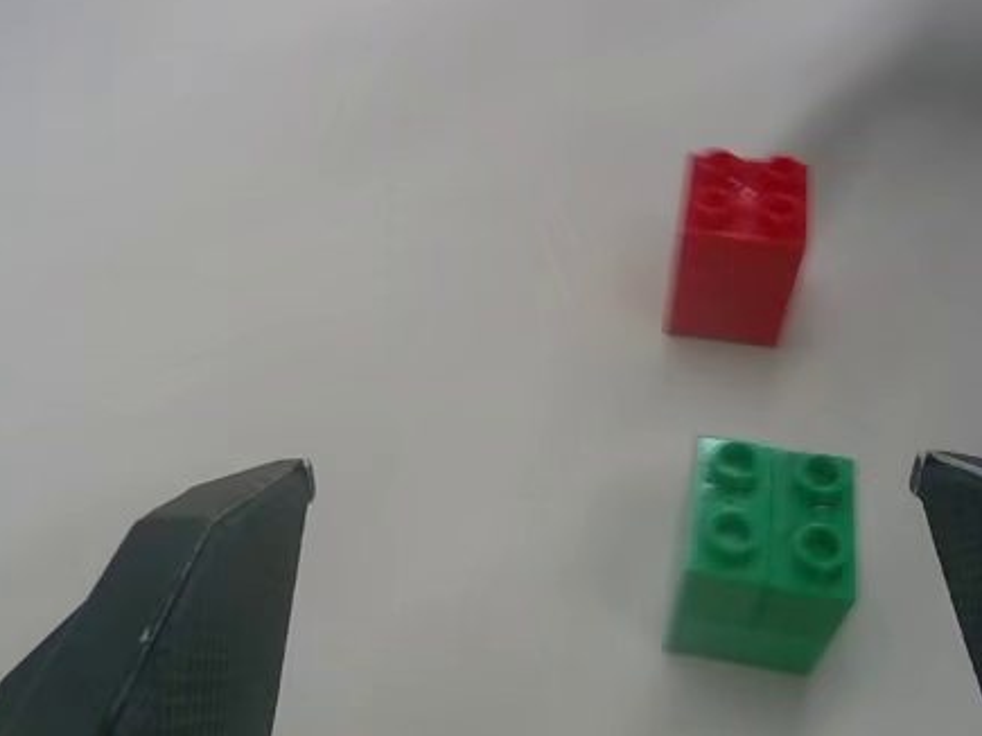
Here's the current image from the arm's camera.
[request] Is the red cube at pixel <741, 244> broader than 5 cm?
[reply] No
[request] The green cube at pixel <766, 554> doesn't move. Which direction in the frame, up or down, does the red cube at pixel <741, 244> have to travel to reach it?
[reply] down
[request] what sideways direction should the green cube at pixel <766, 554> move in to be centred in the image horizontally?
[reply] left
